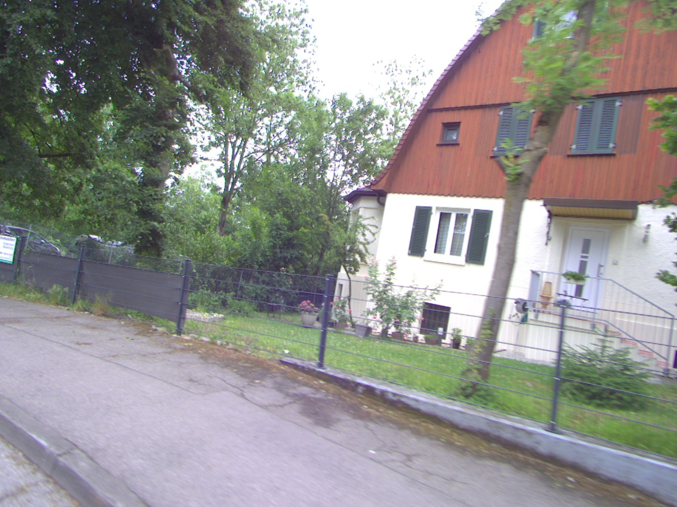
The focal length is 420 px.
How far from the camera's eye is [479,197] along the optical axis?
39.2 ft

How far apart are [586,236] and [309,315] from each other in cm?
738

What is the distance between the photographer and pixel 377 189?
13.8 m

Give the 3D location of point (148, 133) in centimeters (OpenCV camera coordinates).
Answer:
(-370, -225, 805)

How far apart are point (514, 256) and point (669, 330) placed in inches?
291

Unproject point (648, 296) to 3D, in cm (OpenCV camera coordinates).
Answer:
(695, 94, 962)

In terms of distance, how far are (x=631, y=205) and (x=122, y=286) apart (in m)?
10.2

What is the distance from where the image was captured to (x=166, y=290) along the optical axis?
6460 mm

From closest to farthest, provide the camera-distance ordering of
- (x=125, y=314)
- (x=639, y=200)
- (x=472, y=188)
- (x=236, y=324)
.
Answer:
(x=125, y=314)
(x=236, y=324)
(x=639, y=200)
(x=472, y=188)

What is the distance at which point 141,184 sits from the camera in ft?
26.7

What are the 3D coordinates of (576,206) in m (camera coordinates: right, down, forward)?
(5.89, -1.11, 10.60)

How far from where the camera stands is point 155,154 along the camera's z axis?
8374mm

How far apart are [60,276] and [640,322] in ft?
39.6

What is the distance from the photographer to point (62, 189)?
12.3 m

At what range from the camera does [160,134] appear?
833 cm

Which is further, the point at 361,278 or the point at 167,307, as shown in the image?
the point at 361,278

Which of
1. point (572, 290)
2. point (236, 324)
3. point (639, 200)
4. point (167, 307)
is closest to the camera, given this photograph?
point (167, 307)

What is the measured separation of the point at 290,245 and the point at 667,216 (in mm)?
11876

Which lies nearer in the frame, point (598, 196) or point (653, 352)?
point (653, 352)

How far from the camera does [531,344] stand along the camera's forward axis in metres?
9.64

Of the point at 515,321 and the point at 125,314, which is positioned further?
the point at 515,321

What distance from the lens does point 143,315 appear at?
287 inches

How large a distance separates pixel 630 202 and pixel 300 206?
37.3 ft
